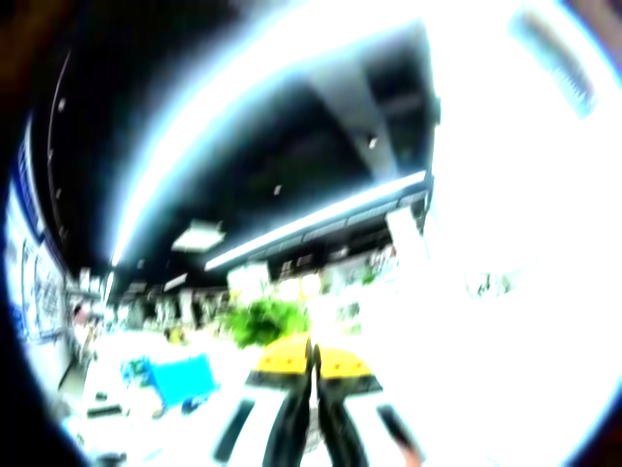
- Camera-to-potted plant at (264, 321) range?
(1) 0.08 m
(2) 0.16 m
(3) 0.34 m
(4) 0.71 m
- 4
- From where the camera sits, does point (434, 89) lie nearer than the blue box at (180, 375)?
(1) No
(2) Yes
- 1
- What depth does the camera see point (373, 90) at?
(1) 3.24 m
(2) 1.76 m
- 2
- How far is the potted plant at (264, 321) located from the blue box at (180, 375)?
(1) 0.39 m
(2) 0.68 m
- 1
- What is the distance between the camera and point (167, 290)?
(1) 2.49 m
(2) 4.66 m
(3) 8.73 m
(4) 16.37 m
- 2
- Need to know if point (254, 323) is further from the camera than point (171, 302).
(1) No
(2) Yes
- 1
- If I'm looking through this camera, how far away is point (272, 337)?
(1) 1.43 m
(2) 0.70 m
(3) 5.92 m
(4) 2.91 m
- 2
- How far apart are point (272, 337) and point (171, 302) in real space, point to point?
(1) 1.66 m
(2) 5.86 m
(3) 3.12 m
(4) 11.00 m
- 2
